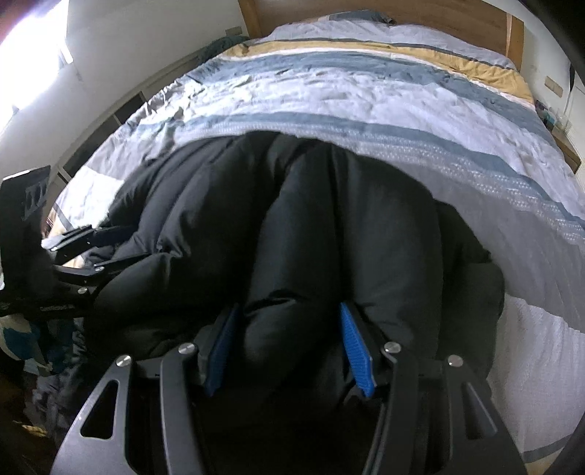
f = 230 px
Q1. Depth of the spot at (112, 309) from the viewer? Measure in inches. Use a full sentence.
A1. The spot at (112, 309) is at a depth of 4.0 in.

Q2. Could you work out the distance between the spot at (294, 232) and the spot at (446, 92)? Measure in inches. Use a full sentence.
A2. The distance separating the spot at (294, 232) and the spot at (446, 92) is roughly 25.5 in.

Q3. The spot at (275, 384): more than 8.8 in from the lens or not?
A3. No.

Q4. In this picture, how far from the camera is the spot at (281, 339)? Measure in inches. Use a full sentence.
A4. In camera coordinates, the spot at (281, 339) has a depth of 3.8 in.

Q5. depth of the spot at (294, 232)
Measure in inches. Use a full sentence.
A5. Relative to the camera, the spot at (294, 232) sits at a depth of 4.6 in.

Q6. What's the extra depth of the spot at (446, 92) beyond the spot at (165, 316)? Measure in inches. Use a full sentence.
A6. The spot at (446, 92) is more remote from the camera than the spot at (165, 316) by 10.6 in.

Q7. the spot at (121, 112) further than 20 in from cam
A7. Yes.

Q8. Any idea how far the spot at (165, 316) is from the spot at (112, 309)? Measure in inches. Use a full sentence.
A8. The actual distance between the spot at (165, 316) and the spot at (112, 309) is close to 1.5 in.

